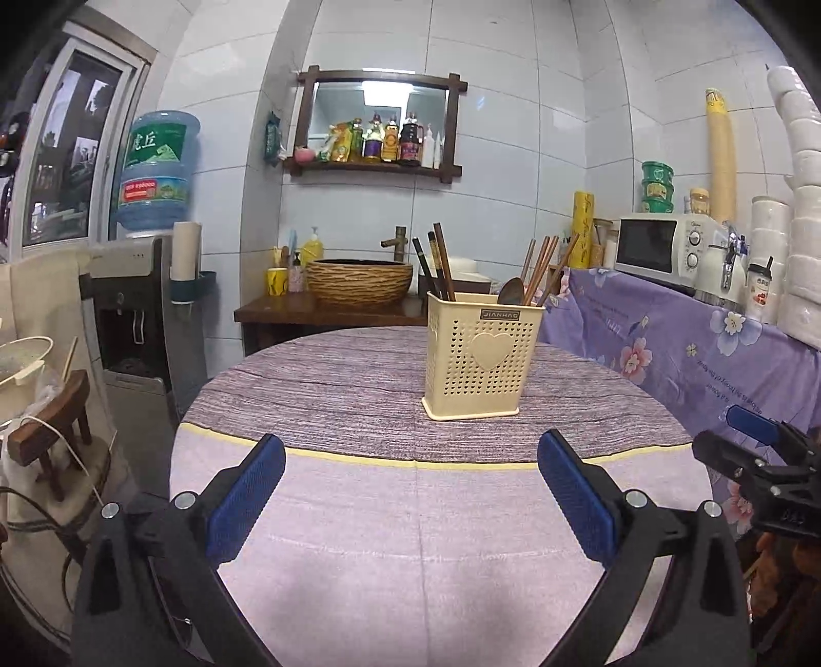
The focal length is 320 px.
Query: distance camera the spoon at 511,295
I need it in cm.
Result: That's 40.9 cm.
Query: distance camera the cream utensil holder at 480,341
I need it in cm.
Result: That's 36.6 cm.
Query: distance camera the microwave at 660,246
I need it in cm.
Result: That's 79.1 cm.
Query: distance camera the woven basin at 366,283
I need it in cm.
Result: That's 94.5 cm.
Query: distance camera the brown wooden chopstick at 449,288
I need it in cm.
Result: That's 34.6 cm.
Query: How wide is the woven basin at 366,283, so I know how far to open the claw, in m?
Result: 0.145 m
